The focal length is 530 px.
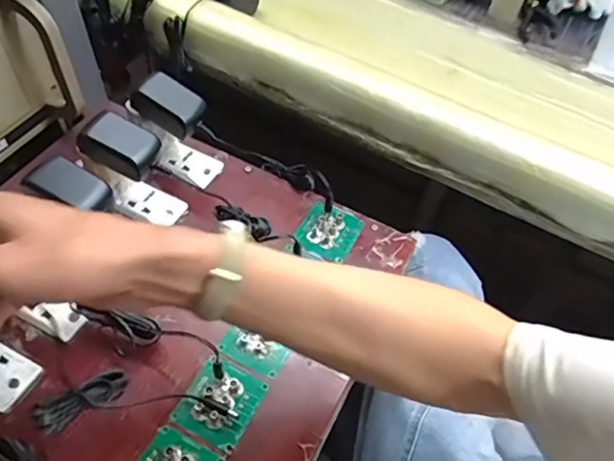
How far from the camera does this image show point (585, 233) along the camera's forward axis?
572 mm

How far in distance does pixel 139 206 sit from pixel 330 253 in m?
0.214

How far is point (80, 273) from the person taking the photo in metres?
0.291

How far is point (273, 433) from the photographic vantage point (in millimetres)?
499

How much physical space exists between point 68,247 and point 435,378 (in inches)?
9.49

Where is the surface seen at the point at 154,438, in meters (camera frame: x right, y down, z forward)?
(-0.127, 0.174, 0.445)

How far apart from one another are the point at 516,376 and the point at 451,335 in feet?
0.157

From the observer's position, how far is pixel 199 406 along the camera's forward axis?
456 millimetres

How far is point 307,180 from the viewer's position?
60.8cm

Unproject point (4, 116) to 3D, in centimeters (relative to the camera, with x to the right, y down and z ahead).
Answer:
(-32.3, -12.2, 57.9)

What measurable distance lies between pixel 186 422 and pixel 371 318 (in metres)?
0.214

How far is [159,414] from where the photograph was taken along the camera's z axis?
456 mm

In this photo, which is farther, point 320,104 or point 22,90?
point 320,104

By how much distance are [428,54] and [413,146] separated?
194 mm

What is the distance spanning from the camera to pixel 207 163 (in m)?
0.623

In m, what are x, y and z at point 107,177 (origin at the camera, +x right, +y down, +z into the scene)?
(-0.209, -0.055, 0.562)

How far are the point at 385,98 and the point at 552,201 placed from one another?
0.742ft

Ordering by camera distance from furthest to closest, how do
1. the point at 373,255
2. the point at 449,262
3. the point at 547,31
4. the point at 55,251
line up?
the point at 547,31 > the point at 449,262 > the point at 373,255 > the point at 55,251

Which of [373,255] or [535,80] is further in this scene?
[535,80]

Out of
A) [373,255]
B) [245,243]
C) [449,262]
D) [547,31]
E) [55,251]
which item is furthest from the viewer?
[547,31]

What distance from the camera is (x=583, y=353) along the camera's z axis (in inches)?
12.50

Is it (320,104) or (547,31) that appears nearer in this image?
(320,104)

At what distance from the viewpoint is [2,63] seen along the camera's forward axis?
555 millimetres
